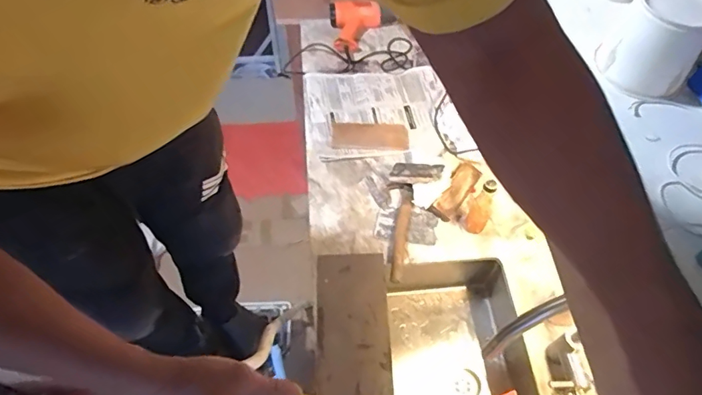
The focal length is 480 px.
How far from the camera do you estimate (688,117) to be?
44.9cm

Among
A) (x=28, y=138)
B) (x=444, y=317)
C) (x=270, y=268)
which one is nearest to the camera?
(x=28, y=138)

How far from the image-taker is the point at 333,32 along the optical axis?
1.561 meters

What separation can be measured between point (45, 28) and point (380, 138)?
3.347ft

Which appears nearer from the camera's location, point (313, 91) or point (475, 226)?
point (475, 226)

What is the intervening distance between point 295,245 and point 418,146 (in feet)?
3.366

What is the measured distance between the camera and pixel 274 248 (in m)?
2.168

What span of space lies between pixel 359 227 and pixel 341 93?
16.95 inches

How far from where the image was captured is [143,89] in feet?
1.495

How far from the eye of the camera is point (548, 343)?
1023mm

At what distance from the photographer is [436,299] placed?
51.87 inches

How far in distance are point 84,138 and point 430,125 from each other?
3.357 feet

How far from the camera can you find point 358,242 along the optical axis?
3.766 feet

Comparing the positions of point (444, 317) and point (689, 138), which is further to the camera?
point (444, 317)

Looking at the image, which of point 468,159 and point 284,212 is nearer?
point 468,159

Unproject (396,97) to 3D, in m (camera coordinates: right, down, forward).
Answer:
(0.137, -0.292, 1.410)

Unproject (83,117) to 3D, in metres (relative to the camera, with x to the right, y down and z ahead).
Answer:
(-0.234, -0.069, 0.436)

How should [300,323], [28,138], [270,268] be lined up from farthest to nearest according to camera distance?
1. [270,268]
2. [300,323]
3. [28,138]

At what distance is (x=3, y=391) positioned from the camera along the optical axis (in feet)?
5.450

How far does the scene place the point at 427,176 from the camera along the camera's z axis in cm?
118.1

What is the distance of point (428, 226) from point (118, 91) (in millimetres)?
854

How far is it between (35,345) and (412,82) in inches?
48.94

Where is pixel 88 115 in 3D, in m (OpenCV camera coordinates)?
(-0.230, -0.071, 0.438)
